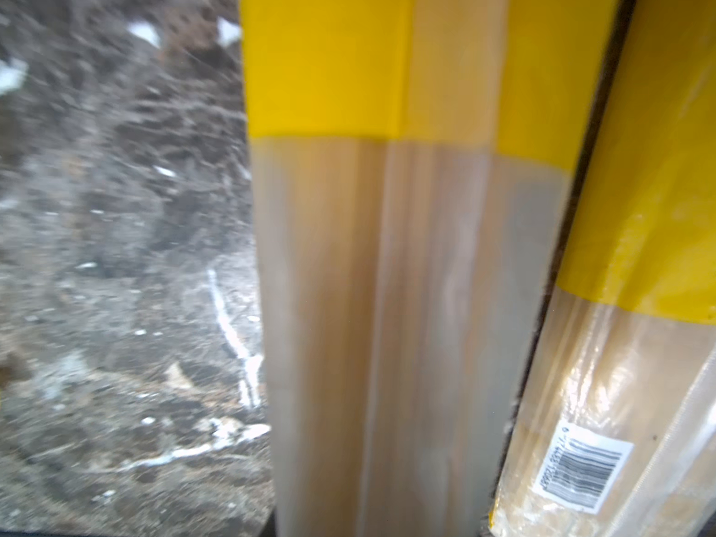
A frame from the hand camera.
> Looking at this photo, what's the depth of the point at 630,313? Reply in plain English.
The depth is 3.8 in.
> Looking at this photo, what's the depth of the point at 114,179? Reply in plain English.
The depth is 4.8 in.
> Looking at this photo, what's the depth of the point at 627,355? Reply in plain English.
The depth is 3.9 in.
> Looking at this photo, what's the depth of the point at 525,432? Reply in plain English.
The depth is 5.1 in.
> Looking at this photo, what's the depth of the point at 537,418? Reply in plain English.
The depth is 4.8 in.
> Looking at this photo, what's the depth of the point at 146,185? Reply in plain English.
The depth is 4.8 in.
